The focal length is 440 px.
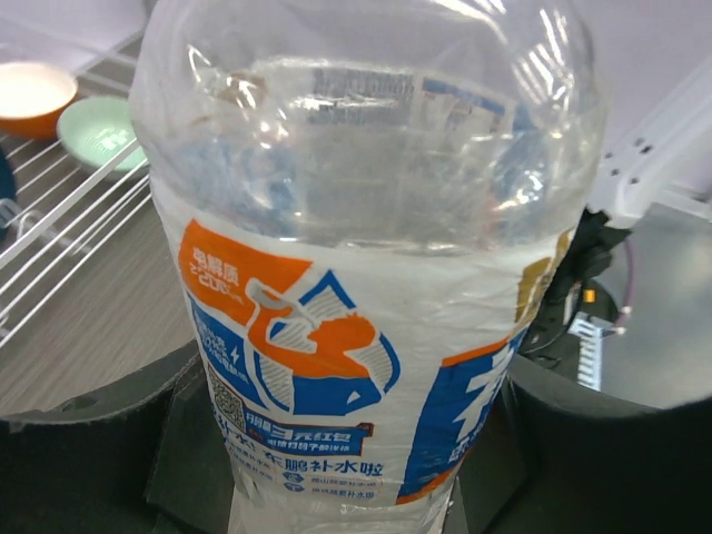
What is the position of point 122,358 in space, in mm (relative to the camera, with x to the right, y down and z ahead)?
(-228, 87, 422)

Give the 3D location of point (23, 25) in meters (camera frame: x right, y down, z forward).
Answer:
(-0.469, -0.344, 0.610)

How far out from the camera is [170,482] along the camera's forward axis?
7.9cm

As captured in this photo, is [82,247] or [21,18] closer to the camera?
[82,247]

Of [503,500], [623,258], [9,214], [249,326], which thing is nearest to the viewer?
[249,326]

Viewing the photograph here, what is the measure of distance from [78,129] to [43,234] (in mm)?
124

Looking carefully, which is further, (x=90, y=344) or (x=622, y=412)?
(x=90, y=344)

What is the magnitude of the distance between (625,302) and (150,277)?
1.884ft

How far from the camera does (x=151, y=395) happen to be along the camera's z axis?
0.079m

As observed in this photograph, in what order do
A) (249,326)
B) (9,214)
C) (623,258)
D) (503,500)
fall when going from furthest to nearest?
(623,258) > (9,214) > (503,500) > (249,326)

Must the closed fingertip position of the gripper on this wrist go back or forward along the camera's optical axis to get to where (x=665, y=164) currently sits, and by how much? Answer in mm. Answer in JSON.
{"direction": "forward", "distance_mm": 212}

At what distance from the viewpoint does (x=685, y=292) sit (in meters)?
0.573

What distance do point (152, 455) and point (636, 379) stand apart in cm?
54.6

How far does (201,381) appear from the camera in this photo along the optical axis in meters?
0.095

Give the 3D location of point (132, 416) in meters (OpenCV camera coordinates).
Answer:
(-0.034, 0.023, 0.066)

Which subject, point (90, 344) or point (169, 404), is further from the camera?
point (90, 344)

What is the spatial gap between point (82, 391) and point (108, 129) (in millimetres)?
303

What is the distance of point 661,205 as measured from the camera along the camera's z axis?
0.675 metres

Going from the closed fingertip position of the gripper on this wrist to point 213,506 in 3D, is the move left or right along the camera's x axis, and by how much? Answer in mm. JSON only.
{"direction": "left", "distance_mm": 31}

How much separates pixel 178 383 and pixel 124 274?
1.474 feet

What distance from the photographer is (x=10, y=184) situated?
0.454 meters

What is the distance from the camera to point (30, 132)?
525mm

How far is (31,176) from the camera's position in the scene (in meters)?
0.525

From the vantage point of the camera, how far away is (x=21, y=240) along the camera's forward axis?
36.7 cm

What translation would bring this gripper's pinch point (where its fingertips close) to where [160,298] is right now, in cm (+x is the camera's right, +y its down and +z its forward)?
(-20.7, 1.3, 31.7)

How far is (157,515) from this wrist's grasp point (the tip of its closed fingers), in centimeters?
8.4

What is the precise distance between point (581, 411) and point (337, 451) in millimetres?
40
